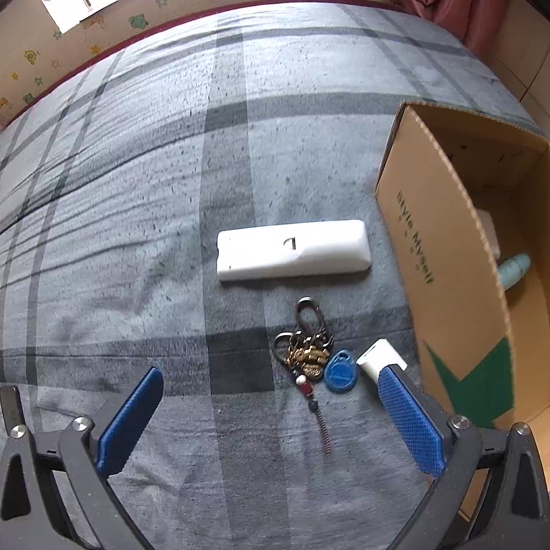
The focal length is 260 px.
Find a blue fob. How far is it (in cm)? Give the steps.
Pixel: (340, 372)
Endpoints: (329, 390), (353, 357)
Span in the image = √((353 - 329)² + (390 - 357)²) = 41 px
Actual span ≈ 3.3 cm
Distance from the camera = focal length × actual span / span in the image = 260 × 3.3 / 41 = 20.9 cm
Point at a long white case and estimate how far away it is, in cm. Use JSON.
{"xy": [292, 255], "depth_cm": 21.4}
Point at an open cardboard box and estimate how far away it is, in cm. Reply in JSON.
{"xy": [438, 270], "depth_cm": 15.0}
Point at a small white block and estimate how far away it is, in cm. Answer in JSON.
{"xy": [380, 359], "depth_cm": 18.2}
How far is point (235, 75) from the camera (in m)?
0.305
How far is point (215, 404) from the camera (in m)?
0.205
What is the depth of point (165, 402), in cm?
20.9
